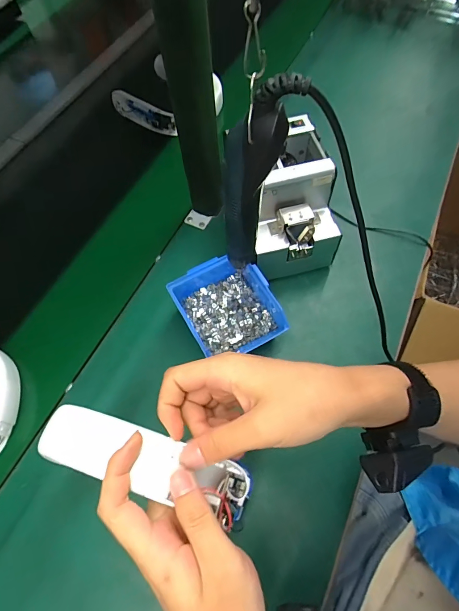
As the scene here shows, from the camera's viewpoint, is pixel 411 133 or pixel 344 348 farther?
pixel 411 133

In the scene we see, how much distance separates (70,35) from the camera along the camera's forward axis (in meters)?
1.685

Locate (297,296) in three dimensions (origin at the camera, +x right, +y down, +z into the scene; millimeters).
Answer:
(106, -14, 552)

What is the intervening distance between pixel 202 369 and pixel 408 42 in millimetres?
1081

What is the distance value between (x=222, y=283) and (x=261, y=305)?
0.072 m

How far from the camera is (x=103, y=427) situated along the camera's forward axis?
11.03 inches

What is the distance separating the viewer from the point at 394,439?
0.295 metres

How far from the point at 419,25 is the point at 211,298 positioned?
0.954 meters

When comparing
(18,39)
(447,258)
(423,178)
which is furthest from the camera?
(447,258)

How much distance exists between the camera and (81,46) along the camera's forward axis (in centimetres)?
171.8

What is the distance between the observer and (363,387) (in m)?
0.269

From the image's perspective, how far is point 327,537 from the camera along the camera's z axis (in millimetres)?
403

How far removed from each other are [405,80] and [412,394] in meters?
0.908

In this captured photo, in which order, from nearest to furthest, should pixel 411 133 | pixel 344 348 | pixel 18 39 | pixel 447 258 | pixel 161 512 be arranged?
pixel 161 512, pixel 344 348, pixel 411 133, pixel 18 39, pixel 447 258

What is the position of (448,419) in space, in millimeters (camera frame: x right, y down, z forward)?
(229, 120, 372)

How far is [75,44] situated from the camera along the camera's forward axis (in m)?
1.711

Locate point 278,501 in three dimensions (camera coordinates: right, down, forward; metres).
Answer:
(0.059, 0.236, 0.428)

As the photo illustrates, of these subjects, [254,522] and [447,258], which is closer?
[254,522]

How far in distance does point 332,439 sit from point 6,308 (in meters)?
1.218

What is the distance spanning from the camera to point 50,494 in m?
0.424

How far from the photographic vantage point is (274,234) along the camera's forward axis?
509mm

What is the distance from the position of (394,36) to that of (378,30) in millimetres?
50

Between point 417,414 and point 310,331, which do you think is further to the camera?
point 310,331
